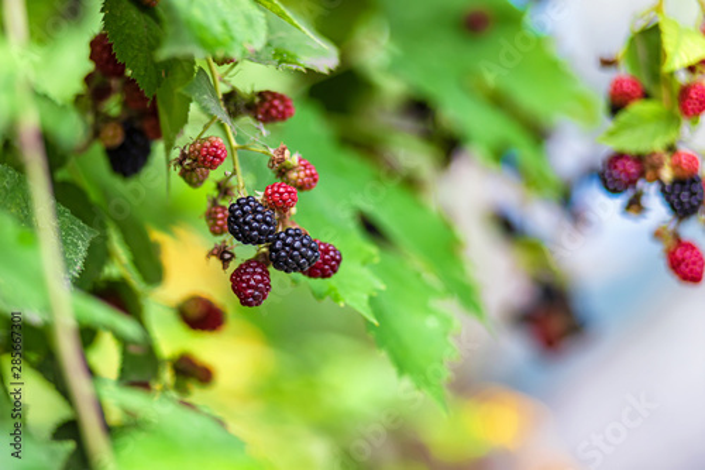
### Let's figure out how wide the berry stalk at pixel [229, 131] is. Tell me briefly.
Around 0.2 cm, I'd say.

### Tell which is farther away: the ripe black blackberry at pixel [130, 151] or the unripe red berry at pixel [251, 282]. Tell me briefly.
Probably the ripe black blackberry.

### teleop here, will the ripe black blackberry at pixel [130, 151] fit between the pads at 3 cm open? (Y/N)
Y

